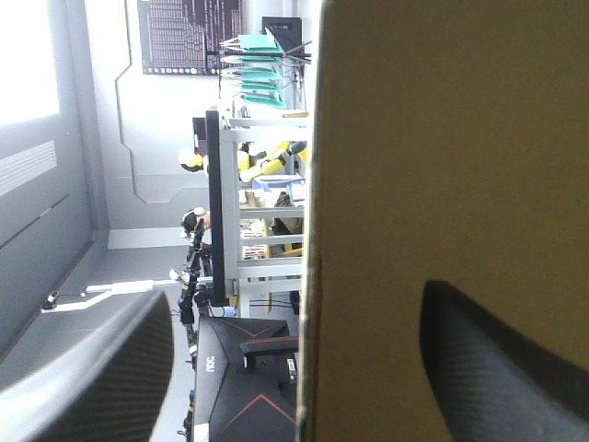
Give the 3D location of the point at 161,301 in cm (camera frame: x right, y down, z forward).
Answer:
(-3.1, 2.5, 11.0)

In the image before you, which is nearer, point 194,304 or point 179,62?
point 194,304

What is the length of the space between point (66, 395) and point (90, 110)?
5.40 meters

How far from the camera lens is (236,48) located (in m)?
3.58

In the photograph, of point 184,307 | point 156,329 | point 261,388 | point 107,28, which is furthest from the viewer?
point 107,28

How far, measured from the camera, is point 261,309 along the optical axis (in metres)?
2.41

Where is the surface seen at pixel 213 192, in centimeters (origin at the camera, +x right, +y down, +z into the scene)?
(-31.3, -2.2, 184.6)

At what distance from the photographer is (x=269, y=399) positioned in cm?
146.5

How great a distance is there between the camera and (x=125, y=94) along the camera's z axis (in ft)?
16.56

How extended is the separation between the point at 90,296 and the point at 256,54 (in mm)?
2139

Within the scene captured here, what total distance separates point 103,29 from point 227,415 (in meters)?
4.64

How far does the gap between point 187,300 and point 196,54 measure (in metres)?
3.69

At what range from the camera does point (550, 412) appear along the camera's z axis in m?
0.06

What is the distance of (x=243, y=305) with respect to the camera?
2.15 meters

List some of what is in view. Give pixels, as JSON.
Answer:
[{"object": "board", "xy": [442, 137]}]

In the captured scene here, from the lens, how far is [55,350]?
336.5cm

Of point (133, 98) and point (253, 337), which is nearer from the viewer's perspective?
point (253, 337)

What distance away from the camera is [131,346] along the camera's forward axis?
0.306 feet
